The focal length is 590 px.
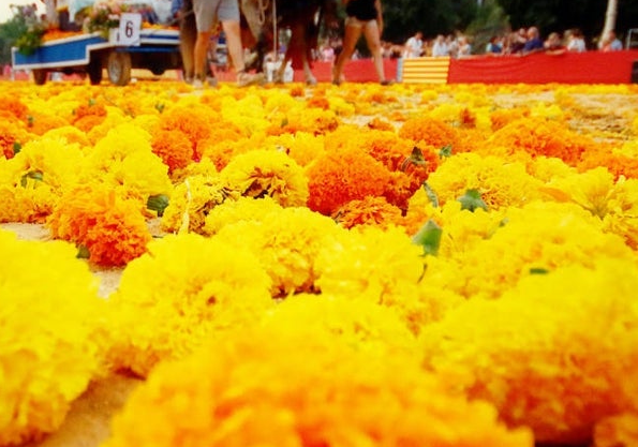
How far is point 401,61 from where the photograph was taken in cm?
2371

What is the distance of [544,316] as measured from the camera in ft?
4.08

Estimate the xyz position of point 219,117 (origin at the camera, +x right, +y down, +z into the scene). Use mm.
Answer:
(-790, -829, 4487)

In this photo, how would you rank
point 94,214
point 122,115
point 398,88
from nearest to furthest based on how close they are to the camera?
point 94,214 < point 122,115 < point 398,88

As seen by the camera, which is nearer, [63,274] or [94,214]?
[63,274]

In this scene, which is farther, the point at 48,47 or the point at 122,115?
the point at 48,47

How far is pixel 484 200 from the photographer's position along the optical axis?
102 inches

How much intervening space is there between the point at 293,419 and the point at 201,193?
6.26 feet

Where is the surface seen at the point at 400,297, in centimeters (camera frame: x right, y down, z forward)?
(20, 19, 160)

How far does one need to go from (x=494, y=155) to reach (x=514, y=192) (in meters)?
0.90

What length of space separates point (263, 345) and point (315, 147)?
2610mm

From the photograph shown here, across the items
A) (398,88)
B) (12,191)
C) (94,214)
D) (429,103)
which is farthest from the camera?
(398,88)

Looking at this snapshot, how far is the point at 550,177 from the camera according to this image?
3.03 meters

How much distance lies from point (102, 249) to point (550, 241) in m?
1.57

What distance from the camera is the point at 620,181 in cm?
267

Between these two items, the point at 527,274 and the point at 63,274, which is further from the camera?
the point at 527,274

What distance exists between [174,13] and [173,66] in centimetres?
225

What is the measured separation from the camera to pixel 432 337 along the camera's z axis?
1.43 m

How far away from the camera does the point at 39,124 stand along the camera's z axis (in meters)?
4.47

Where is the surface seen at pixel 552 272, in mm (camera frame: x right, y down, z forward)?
(490, 103, 1404)

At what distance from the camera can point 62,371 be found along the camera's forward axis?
1.18 m

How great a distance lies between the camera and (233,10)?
32.5ft

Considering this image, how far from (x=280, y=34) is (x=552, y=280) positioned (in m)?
11.3
